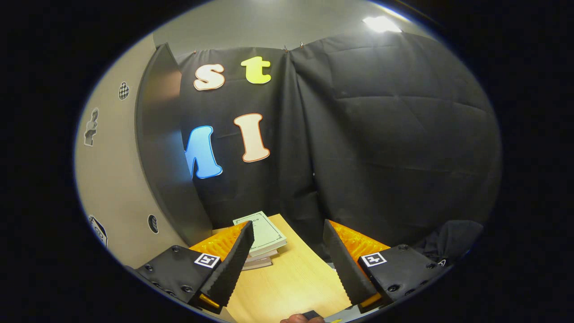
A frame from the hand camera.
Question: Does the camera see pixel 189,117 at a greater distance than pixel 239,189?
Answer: No.

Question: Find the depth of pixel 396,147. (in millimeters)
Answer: About 232 millimeters.

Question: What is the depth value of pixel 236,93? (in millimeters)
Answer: About 336 millimeters.

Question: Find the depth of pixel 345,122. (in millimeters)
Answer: About 301 millimeters.

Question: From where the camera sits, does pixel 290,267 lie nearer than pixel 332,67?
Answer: Yes.

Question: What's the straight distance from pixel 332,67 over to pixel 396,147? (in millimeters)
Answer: About 276 millimeters.

